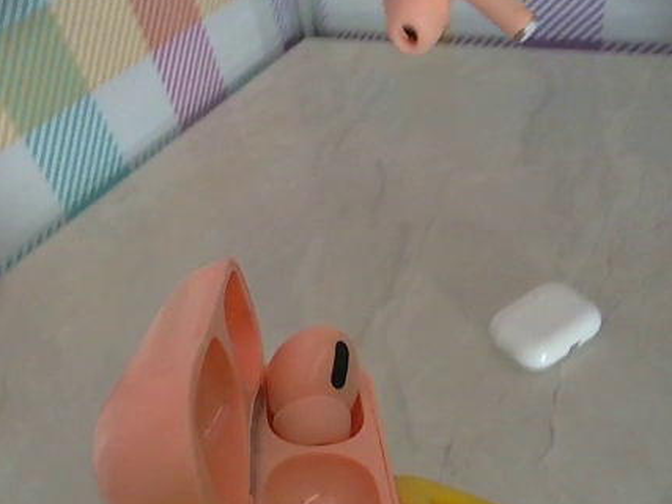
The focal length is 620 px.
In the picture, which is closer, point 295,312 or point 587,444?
point 587,444

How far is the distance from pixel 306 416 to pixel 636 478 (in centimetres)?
26.7

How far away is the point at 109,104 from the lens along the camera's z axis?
0.636 metres

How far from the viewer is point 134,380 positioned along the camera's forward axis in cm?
6.3

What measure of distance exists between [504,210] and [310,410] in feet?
1.332

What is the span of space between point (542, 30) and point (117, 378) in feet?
1.942

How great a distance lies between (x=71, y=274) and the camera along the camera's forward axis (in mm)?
518

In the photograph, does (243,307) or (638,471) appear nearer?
(243,307)

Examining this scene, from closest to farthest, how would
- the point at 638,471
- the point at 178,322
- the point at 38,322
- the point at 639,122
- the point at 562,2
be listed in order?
the point at 178,322, the point at 638,471, the point at 38,322, the point at 639,122, the point at 562,2

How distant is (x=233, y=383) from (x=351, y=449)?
19 mm

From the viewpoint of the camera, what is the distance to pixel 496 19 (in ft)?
0.428

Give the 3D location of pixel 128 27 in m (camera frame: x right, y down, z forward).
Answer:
(-0.215, -0.231, 0.640)

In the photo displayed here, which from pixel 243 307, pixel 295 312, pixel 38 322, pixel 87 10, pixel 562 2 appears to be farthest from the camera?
pixel 562 2

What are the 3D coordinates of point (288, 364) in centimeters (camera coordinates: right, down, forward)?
(-0.7, 1.8, 9.6)

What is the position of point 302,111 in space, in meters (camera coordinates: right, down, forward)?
(-0.036, -0.149, 0.666)

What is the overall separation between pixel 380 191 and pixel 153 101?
0.309 metres

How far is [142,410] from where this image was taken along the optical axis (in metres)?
0.059

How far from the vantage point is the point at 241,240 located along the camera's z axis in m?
0.507

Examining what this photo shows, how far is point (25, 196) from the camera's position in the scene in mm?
576

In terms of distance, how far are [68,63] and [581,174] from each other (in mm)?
474

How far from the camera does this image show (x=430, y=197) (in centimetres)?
50.2

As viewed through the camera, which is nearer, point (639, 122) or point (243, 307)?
point (243, 307)

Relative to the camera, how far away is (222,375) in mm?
81
